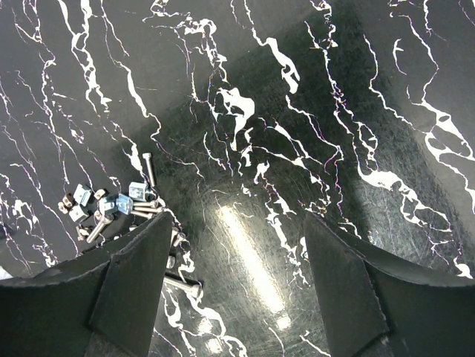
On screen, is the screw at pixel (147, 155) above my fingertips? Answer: Yes.
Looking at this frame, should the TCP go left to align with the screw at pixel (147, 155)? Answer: Yes.
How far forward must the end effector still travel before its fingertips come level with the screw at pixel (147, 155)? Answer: About 132 mm.
